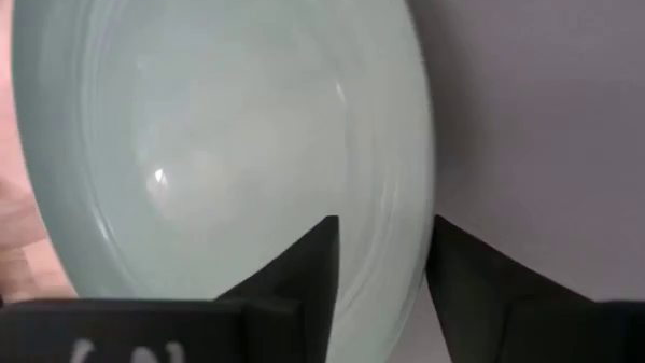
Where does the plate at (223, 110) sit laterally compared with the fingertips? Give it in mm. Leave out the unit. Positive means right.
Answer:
-68
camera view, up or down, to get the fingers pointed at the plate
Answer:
up
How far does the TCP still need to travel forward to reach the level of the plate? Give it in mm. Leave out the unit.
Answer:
64
